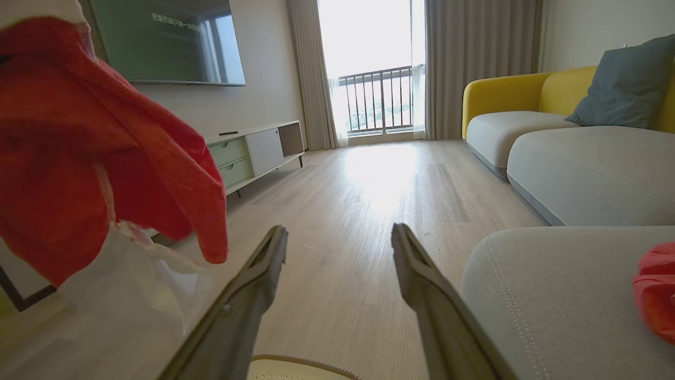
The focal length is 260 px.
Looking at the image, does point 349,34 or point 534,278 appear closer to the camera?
point 534,278

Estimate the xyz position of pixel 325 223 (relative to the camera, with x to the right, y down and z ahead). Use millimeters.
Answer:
(-60, 184, 1415)

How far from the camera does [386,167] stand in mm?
2346

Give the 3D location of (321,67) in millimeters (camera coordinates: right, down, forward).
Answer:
(-191, -1576, 3366)

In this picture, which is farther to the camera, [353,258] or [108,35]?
[108,35]

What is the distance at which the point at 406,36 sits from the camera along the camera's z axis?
3.176 meters

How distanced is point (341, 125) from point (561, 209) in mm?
2997

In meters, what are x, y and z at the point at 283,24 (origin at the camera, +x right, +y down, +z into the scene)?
(-0.665, -2.065, 3.231)

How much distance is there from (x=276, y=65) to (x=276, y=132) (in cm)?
128.8

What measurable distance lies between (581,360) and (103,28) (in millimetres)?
2053

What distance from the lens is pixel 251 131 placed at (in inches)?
73.76

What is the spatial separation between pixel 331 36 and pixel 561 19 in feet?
8.025

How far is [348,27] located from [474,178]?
261.4 cm

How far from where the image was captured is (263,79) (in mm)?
2789

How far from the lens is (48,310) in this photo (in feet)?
3.281

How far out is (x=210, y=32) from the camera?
1982 mm

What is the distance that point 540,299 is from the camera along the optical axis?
32.8 cm

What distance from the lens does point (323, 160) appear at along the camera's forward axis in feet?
9.899

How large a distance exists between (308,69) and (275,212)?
247.3 centimetres

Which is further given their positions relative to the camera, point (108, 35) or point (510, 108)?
point (510, 108)

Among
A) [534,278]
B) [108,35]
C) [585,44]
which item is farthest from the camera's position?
[585,44]

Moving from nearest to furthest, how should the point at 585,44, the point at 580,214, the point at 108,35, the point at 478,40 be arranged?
the point at 580,214, the point at 108,35, the point at 585,44, the point at 478,40

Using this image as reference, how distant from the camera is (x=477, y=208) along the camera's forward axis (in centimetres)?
133.0
